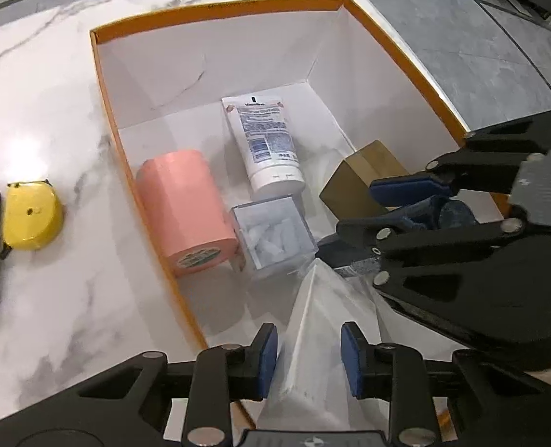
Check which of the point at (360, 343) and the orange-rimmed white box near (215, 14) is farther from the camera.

The orange-rimmed white box near (215, 14).

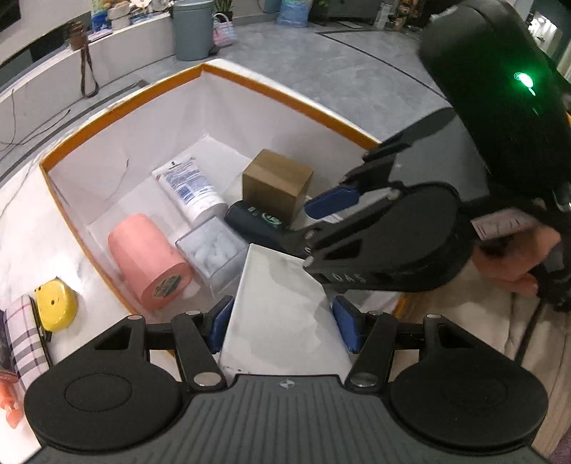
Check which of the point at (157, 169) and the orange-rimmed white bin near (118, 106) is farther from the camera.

The point at (157, 169).

